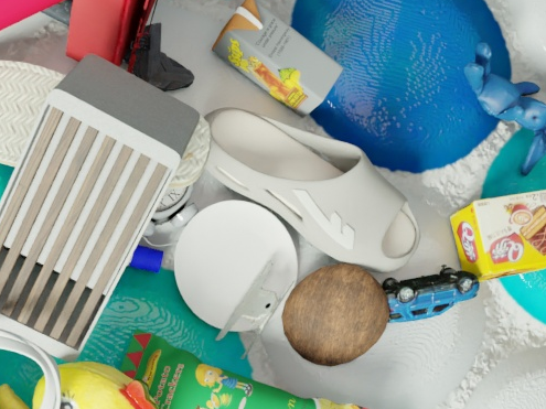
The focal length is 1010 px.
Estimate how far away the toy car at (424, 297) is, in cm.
109.6
